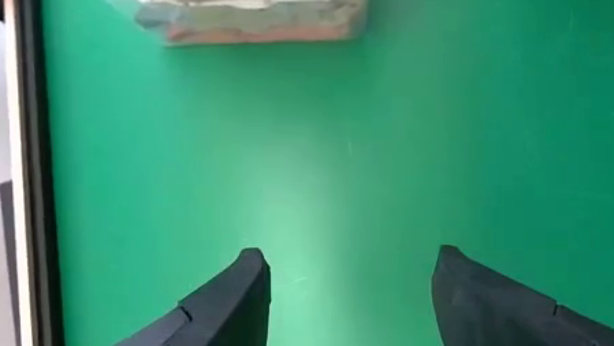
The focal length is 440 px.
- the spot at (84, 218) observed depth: 43.9 cm
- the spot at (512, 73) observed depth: 40.4 cm
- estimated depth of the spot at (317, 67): 43.4 cm
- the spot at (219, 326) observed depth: 6.6 cm
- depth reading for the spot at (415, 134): 40.7 cm
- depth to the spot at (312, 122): 42.3 cm
